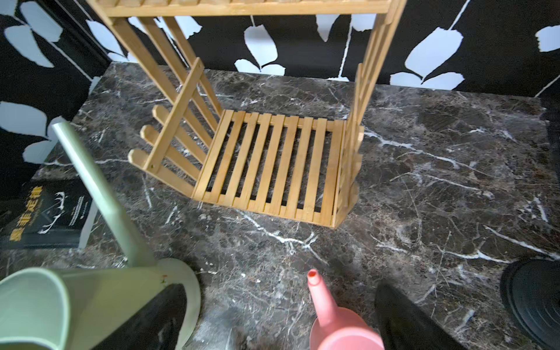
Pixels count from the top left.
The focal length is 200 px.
How distant is the pink plastic watering can from the gripper fingertips (centimetres)?
approx. 16.4 cm
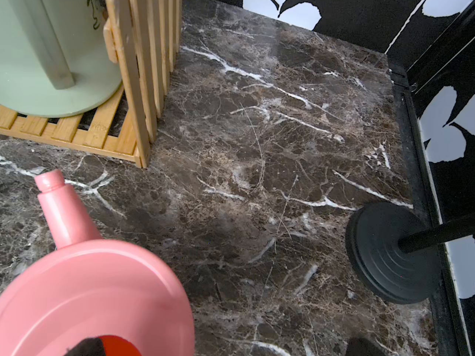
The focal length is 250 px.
How distant is the round black stand near (401, 276) from the gripper fingertips (centimetres)?
approx. 26.5 cm
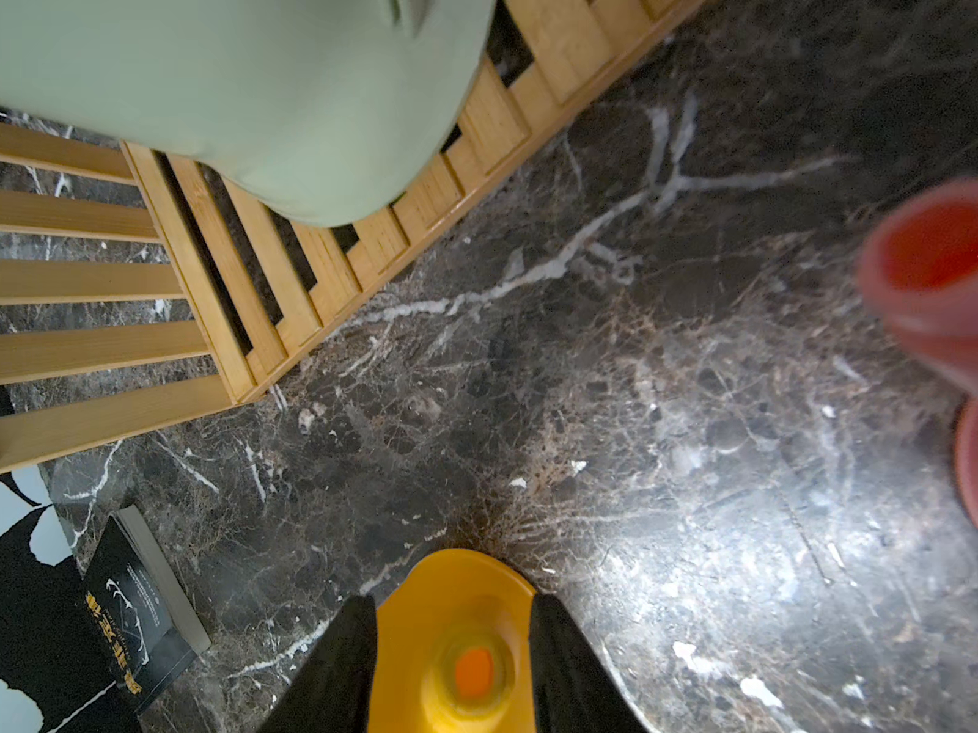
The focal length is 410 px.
How distant is the black book from the gripper fingertips (centimetres)?
approx. 43.8 cm
